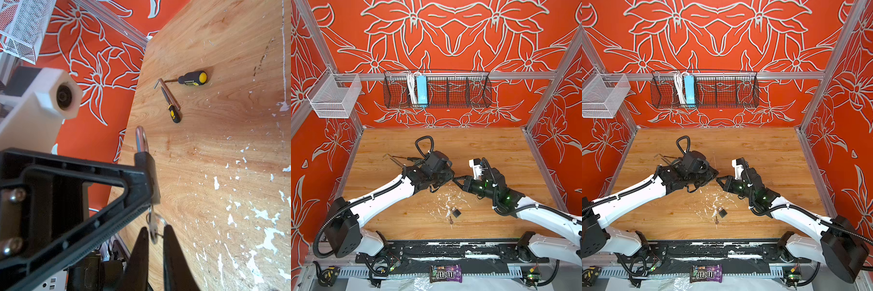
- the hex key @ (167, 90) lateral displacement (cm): right 4
